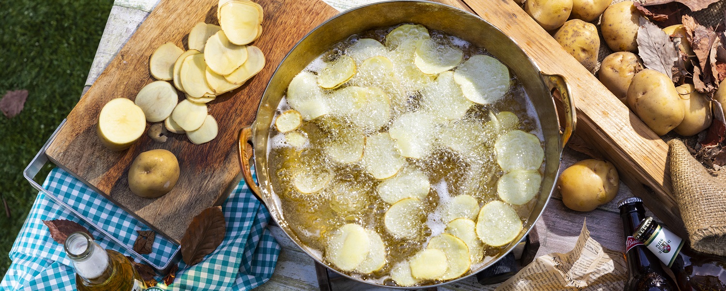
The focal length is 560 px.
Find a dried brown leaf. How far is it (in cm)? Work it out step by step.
Location: (656, 48)
Edge pixels: (640, 17), (672, 78)
Size in pixels = sqrt((672 - 640)**2 + (78 - 17)**2) = 69 px
Physical size ~ 8.7 cm
Distance from the camera = focal length * physical size / size in pixels = 560 * 8.7 / 69 = 70.6 cm
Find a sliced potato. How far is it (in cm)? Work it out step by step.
Location: (483, 78)
Edge pixels: (454, 71), (509, 86)
Size in pixels = sqrt((509 - 454)**2 + (86 - 71)**2) = 57 px
Physical size ~ 6.8 cm
Distance from the camera = focal length * physical size / size in pixels = 560 * 6.8 / 57 = 66.8 cm
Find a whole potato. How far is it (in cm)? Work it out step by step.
Location: (656, 101)
Edge pixels: (638, 72), (672, 128)
Size in pixels = sqrt((672 - 638)**2 + (128 - 72)**2) = 66 px
Physical size ~ 7.7 cm
Distance from the camera = focal length * physical size / size in pixels = 560 * 7.7 / 66 = 65.3 cm
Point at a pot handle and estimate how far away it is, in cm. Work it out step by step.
Location: (247, 159)
Edge pixels: (242, 127), (261, 202)
Size in pixels = sqrt((261 - 242)**2 + (202 - 127)**2) = 77 px
Physical size ~ 8.1 cm
Distance from the camera = focal length * physical size / size in pixels = 560 * 8.1 / 77 = 58.9 cm
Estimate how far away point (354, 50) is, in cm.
67.9
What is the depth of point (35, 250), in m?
0.71
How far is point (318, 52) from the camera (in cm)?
68.2
